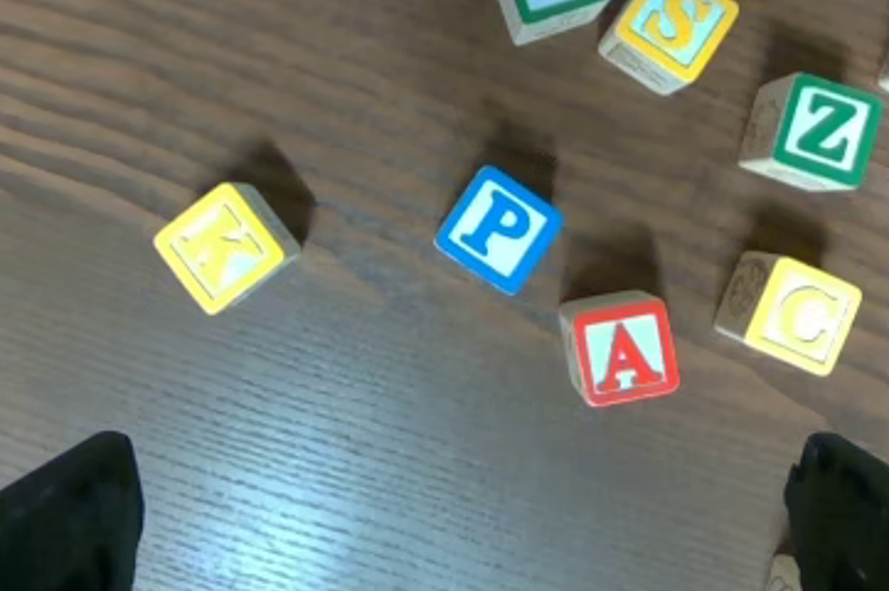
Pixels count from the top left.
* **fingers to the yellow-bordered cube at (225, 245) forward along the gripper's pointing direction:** 0.14 meters
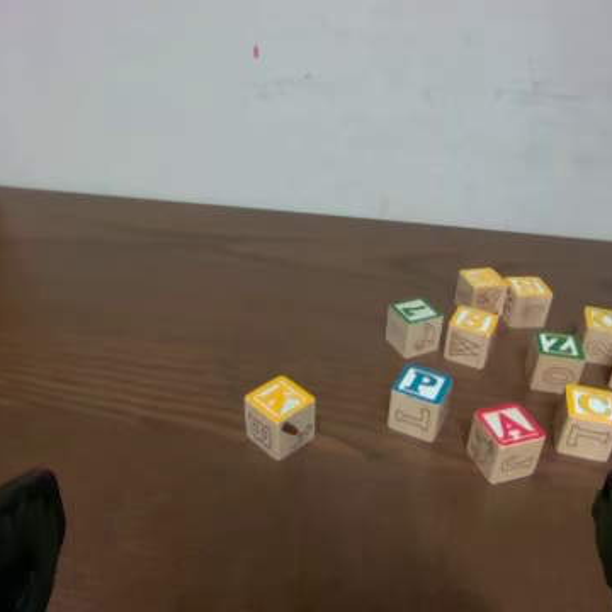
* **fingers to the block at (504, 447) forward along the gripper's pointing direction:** 0.16 meters
